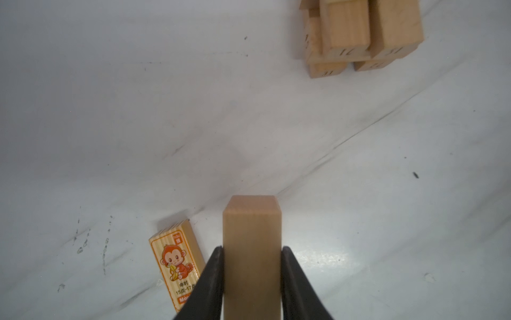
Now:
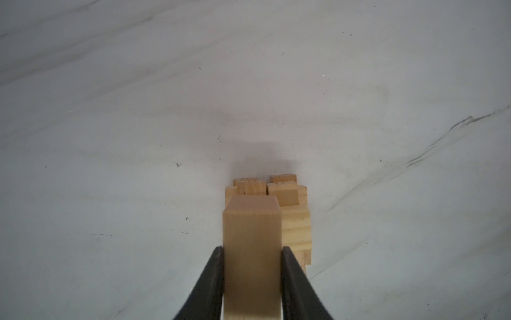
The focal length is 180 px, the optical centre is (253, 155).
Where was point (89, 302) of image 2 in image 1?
[142, 140]
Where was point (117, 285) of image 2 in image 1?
[171, 119]
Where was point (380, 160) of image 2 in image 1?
out of view
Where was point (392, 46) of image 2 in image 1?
out of view
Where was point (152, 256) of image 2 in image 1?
[208, 84]
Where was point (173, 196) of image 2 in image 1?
[227, 12]
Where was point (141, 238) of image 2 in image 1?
[194, 64]
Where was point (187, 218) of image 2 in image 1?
[245, 38]
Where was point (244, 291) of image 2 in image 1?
moved
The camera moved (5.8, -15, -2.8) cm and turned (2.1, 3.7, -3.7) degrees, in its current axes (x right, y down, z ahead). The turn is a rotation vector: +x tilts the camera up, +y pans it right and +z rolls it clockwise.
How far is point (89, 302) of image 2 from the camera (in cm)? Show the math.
Match in image 1: (142, 140)
Lens distortion: small, but non-square pixels can throw off triangulation
Estimated depth ≈ 17.8 cm
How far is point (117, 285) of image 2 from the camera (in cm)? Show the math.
Match in image 1: (171, 119)
Lens distortion: small, but non-square pixels can throw off triangulation
Estimated depth ≈ 18.0 cm
